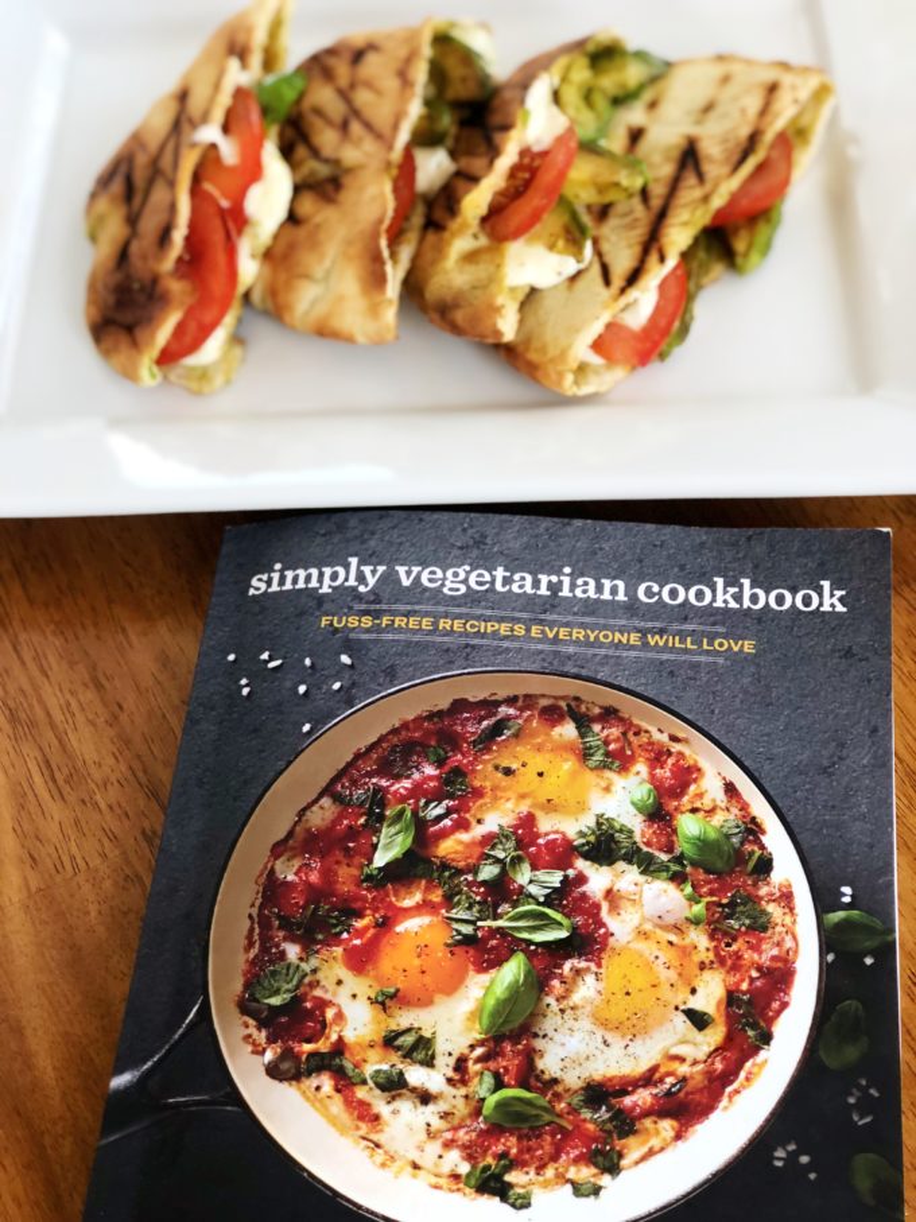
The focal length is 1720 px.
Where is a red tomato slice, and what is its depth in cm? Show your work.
Location: (204, 275)
Endpoints: (183, 359), (216, 197)
Size in pixels = sqrt((216 - 183)**2 + (359 - 197)**2) = 165 px
Real size ~ 5.6 cm
Distance from the camera = focal length * real size / size in pixels = 1720 * 5.6 / 165 = 58.4 cm
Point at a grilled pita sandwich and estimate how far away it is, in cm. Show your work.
Location: (676, 216)
Endpoints: (550, 386), (787, 65)
Size in pixels = sqrt((787 - 550)**2 + (386 - 65)**2) = 399 px
Real size ~ 13.3 cm
Distance from the camera = focal length * real size / size in pixels = 1720 * 13.3 / 399 = 57.3 cm
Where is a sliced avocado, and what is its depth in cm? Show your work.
Location: (697, 279)
Endpoints: (666, 360), (717, 231)
Size in pixels = sqrt((717 - 666)**2 + (360 - 231)**2) = 139 px
Real size ~ 4.8 cm
Distance from the camera = focal length * real size / size in pixels = 1720 * 4.8 / 139 = 59.4 cm
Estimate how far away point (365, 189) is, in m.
0.575
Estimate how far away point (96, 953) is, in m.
0.512
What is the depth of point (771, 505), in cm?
55.3
